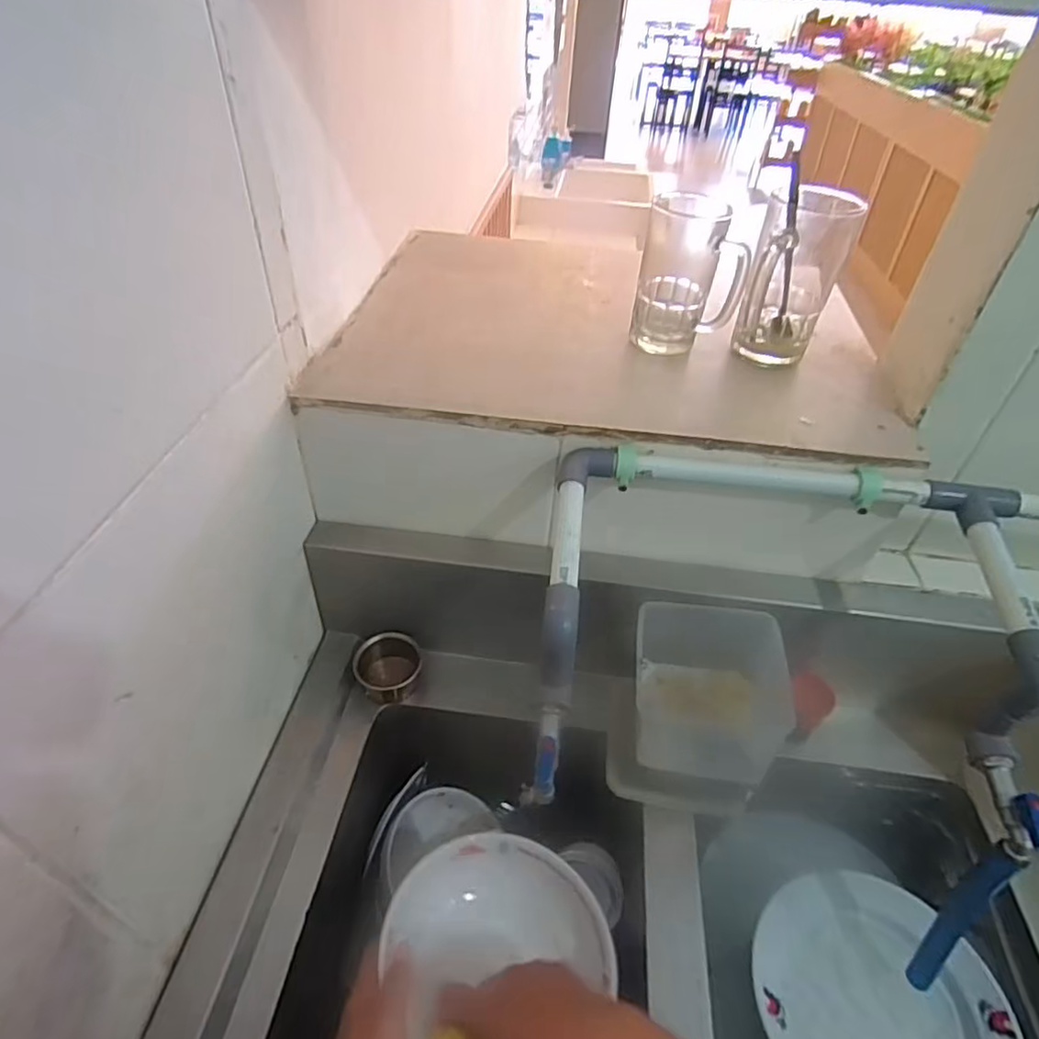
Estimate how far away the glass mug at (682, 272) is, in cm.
64.3
